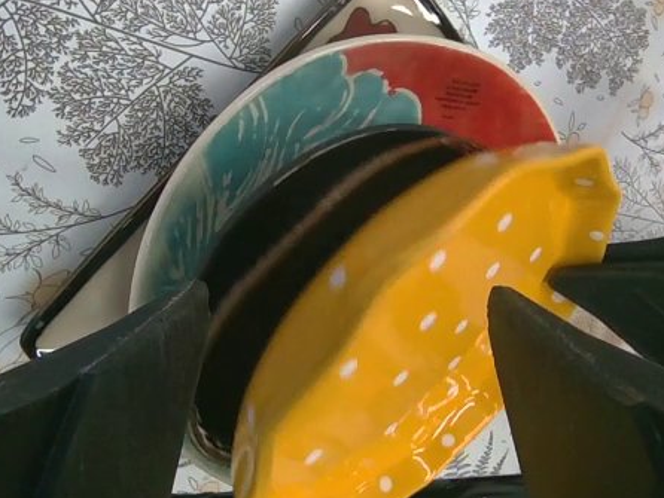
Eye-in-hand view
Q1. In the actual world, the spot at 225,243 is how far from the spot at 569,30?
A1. roughly 22.1 cm

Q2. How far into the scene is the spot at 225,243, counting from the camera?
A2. 19.1 cm from the camera.

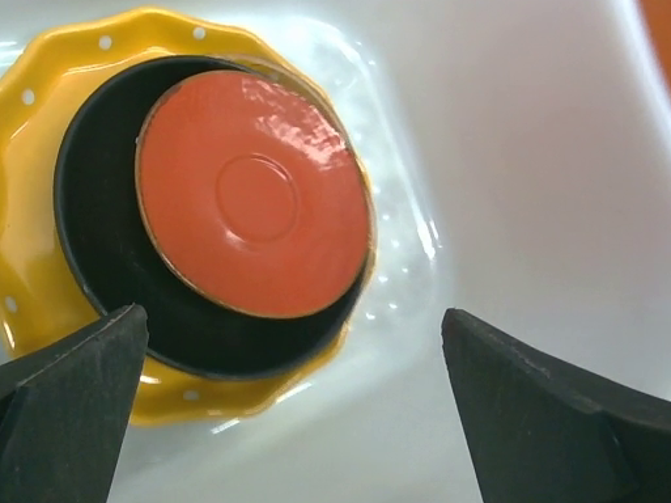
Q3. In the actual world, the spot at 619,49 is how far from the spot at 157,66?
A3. roughly 20.5 cm

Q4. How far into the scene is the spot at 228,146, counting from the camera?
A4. 23.1 cm from the camera.

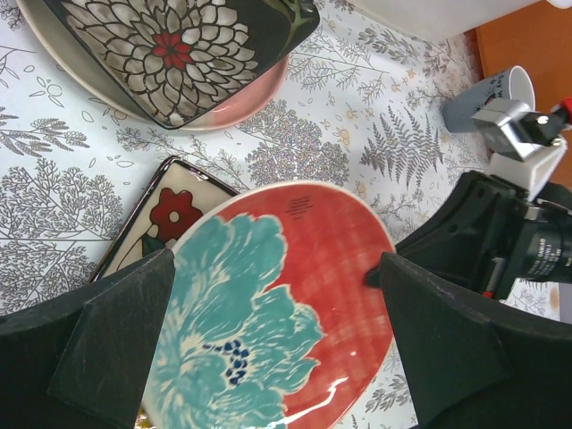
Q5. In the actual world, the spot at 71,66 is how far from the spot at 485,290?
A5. roughly 33.4 cm

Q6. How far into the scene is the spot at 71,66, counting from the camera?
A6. 22.4 cm from the camera.

